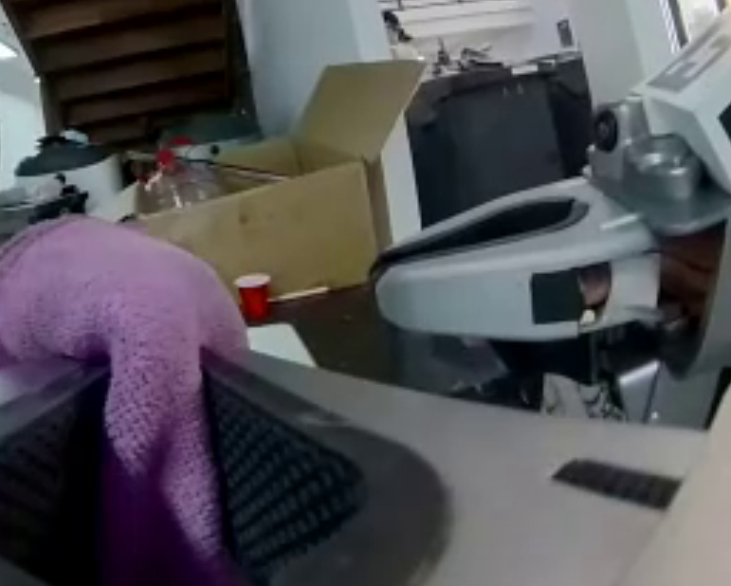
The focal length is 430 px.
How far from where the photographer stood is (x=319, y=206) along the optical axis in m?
0.974

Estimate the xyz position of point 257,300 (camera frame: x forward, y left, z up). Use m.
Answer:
(0.919, 0.220, -0.020)

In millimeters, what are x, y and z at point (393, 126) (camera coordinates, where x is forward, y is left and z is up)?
(952, -79, 355)

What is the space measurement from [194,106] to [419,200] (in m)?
1.861

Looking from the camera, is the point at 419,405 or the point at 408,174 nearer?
the point at 419,405

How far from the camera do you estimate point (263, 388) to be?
0.306ft

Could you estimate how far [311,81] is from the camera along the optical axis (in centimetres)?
157.9

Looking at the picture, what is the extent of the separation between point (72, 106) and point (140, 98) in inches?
19.46

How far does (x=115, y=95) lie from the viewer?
2.280 meters

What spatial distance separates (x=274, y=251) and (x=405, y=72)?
0.522 metres

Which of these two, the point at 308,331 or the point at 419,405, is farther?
the point at 308,331

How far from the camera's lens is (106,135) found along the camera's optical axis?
93.20 inches

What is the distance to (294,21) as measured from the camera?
1550mm

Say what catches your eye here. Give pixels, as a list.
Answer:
- cloth (120,354)

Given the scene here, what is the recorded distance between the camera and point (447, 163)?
143.4 cm

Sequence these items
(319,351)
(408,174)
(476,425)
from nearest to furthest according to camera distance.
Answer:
(476,425) → (319,351) → (408,174)

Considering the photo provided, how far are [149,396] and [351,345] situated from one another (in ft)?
2.412

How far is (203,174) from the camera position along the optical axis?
3.933 ft
